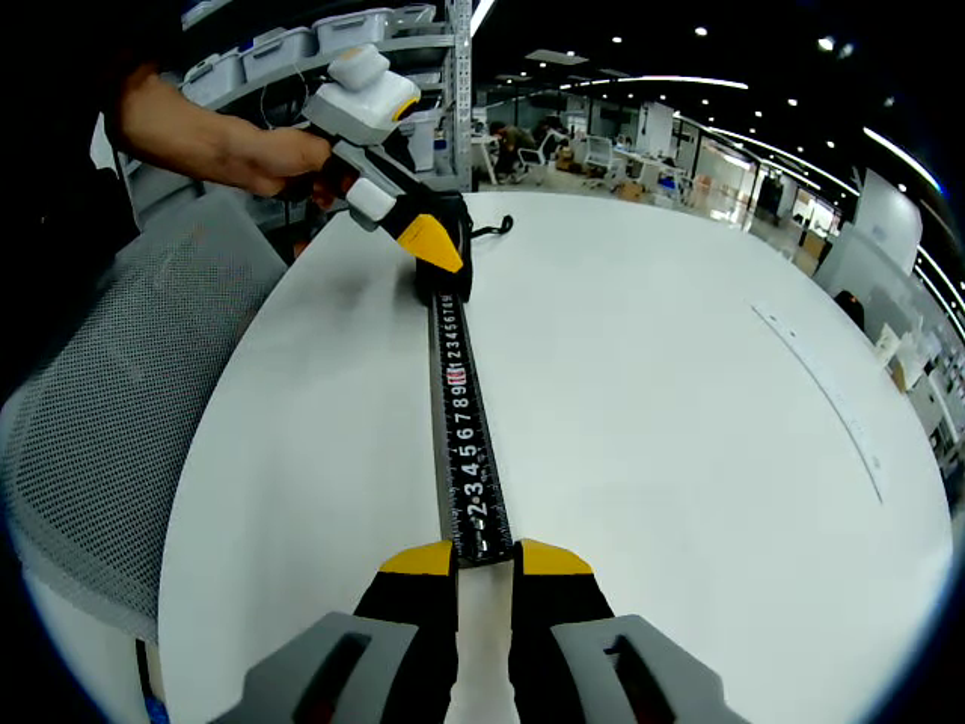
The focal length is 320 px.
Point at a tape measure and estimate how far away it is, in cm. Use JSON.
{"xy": [471, 493], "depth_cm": 12.6}
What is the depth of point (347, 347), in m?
0.218
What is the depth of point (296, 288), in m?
0.290
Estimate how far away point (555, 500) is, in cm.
14.2
